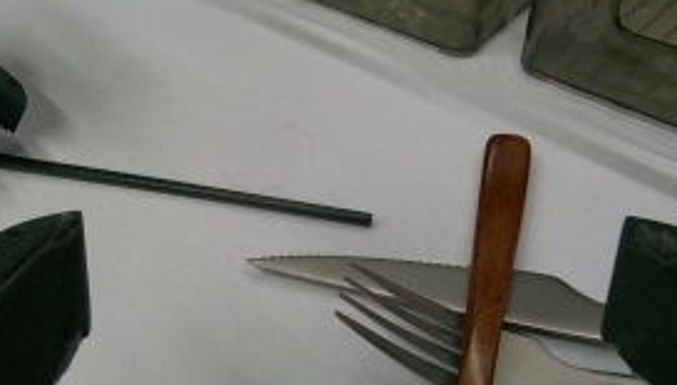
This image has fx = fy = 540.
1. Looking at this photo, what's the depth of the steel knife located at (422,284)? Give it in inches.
7 inches
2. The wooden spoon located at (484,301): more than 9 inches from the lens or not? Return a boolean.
False
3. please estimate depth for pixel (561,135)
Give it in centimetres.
21 centimetres
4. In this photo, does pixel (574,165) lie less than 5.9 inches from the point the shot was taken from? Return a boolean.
False
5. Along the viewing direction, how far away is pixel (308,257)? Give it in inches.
7 inches
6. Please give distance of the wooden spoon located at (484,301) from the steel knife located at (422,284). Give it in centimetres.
2 centimetres
